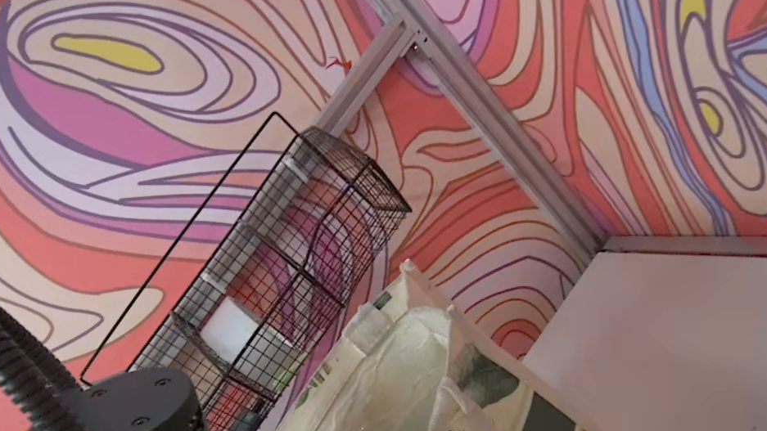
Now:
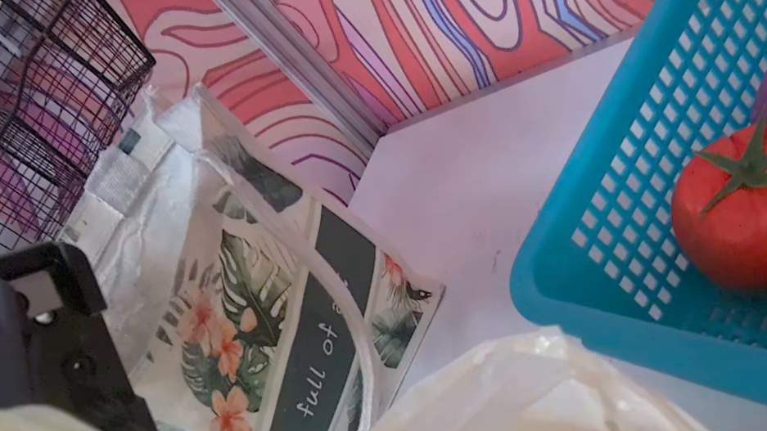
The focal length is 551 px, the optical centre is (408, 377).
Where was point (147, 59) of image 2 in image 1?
[407, 207]
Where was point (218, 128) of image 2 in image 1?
[461, 337]
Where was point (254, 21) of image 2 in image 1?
[498, 137]
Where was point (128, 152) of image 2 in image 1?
[379, 308]
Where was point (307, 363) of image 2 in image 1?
out of view
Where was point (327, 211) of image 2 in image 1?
[535, 397]
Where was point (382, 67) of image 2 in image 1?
[614, 192]
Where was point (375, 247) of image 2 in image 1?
[574, 425]
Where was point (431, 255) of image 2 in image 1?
[629, 425]
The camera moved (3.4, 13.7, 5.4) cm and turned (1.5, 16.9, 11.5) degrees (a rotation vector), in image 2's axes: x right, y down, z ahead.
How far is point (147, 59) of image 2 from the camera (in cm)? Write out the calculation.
In image 1: (407, 207)
Lens distortion: small, but non-square pixels can throw off triangulation
Estimated depth ≈ 49.4 cm
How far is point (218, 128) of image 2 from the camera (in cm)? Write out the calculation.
In image 1: (461, 337)
Lens distortion: small, but non-square pixels can throw off triangulation
Estimated depth ≈ 34.3 cm
